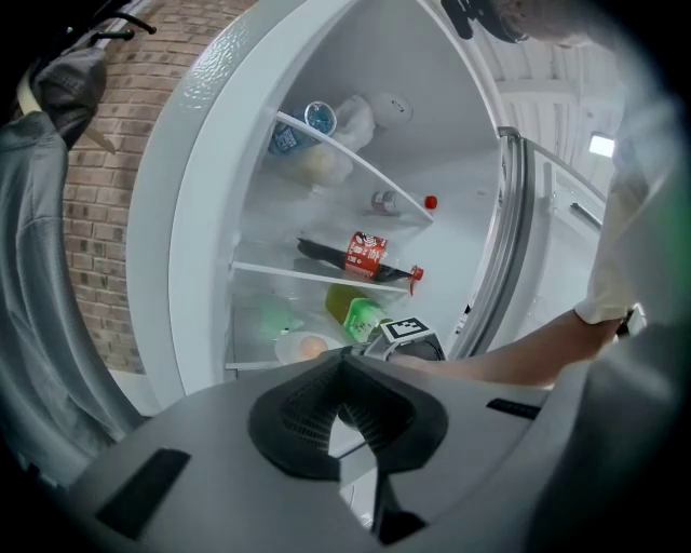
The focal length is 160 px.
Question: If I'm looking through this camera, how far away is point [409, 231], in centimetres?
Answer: about 44.2 cm

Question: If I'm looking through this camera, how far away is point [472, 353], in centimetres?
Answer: about 27.9 cm

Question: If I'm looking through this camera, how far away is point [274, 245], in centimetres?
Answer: about 46.9 cm

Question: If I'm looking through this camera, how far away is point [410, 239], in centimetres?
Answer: about 43.8 cm

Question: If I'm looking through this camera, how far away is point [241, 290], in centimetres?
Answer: about 44.4 cm

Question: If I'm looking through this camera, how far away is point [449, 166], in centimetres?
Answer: about 35.0 cm

